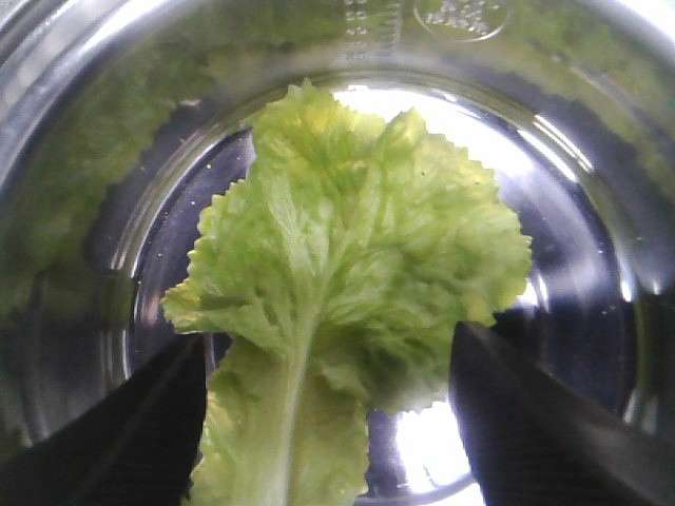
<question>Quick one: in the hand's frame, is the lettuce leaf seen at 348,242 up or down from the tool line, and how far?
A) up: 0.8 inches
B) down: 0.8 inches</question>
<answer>A</answer>
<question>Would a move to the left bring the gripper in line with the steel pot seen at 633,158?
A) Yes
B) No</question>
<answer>B</answer>
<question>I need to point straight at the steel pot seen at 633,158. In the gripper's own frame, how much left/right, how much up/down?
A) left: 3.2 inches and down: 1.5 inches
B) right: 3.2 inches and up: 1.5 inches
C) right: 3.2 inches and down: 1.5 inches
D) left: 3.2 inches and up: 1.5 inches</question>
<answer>B</answer>
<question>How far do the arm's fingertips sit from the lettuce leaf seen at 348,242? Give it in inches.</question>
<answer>1.1 inches</answer>
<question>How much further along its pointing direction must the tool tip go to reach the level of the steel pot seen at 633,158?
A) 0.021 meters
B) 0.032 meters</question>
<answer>B</answer>
